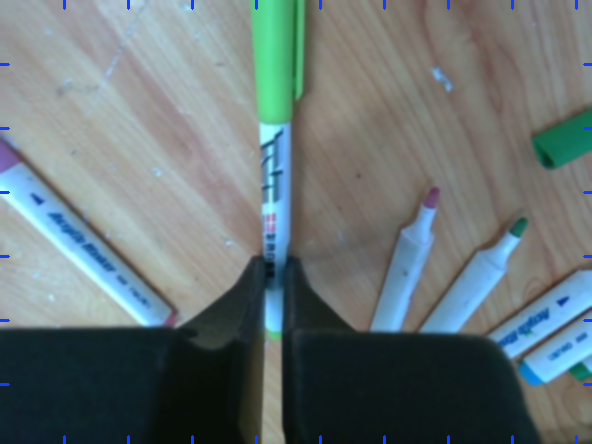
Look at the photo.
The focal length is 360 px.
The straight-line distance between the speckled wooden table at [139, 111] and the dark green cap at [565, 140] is 14 cm.
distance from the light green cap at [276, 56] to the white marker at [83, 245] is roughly 11 cm
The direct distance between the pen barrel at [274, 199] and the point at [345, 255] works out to 5 cm.
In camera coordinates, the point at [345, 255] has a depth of 15 cm.
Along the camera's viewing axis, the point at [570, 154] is 11 cm out.
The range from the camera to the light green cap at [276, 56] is 10 cm.
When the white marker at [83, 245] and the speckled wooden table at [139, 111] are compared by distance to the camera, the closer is the speckled wooden table.
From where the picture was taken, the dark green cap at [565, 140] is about 11 cm away.
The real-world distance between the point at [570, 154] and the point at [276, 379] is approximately 12 cm.
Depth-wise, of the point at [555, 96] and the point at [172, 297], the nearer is the point at [555, 96].
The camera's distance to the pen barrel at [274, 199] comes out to 12 cm.
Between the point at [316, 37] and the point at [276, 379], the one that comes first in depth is the point at [276, 379].
